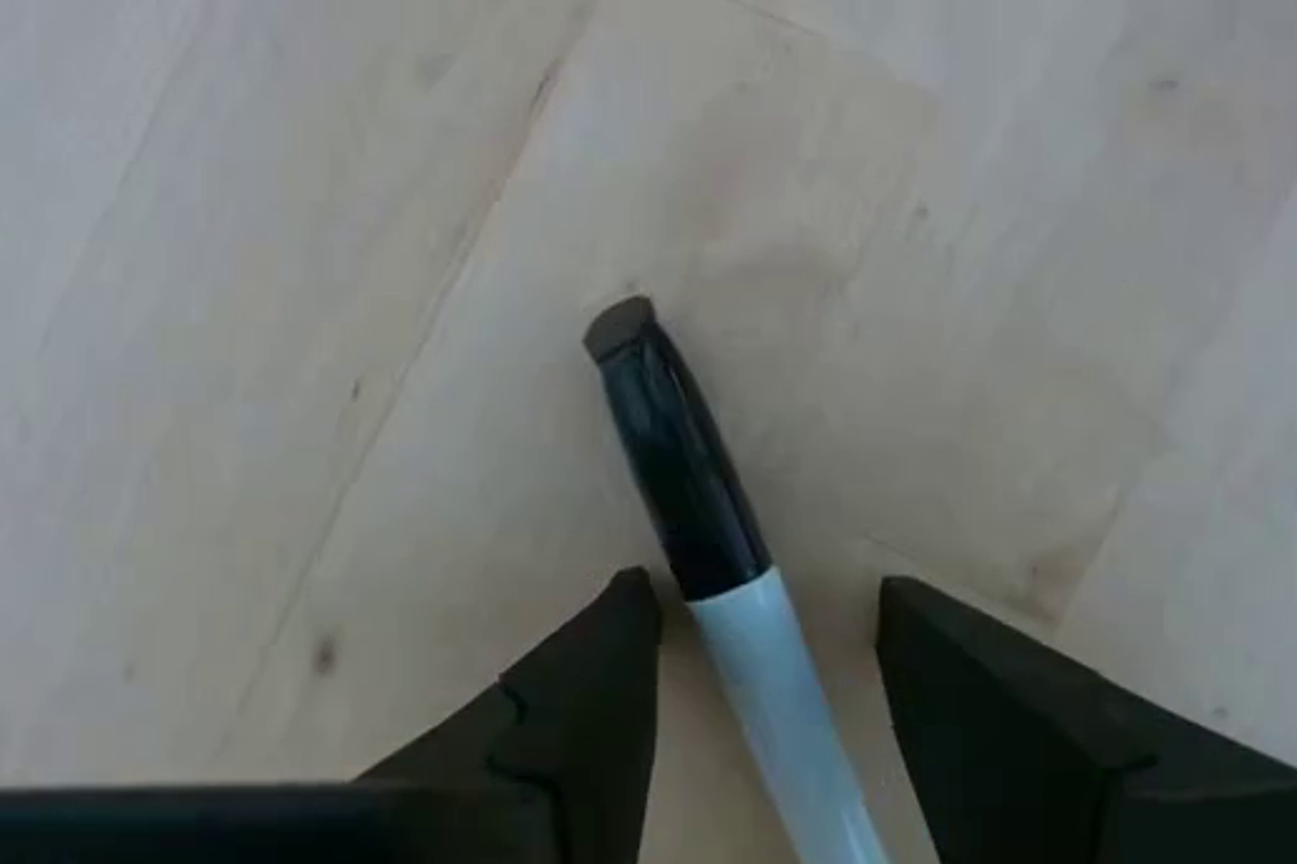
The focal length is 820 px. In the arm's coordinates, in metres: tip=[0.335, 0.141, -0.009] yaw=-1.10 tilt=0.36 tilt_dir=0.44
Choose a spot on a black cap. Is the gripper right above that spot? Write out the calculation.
Black cap: pixel (686, 492)
Going straight down, the gripper lands at: (762, 604)
Offset right in the image ≈ -0.010 m
Offset up in the image ≈ 0.015 m
Image right, in the arm's axes = (cos(yaw), sin(yaw)) = (cos(-1.10), sin(-1.10)) = (0.454, -0.891)
Image up, in the arm's axes = (-sin(yaw), cos(yaw)) = (0.891, 0.454)
Move = offset right × image right + offset up × image up = -0.010 × (0.454, -0.891) + 0.015 × (0.891, 0.454) = (0.009, 0.016) m
Target = tip + move = (0.335, 0.141) + (0.009, 0.016) = (0.344, 0.157) m
Distance to move = √(0.009² + 0.016²) = 0.018 m
Lined up (within 0.02 m)? 0.018 < 0.02, so yes
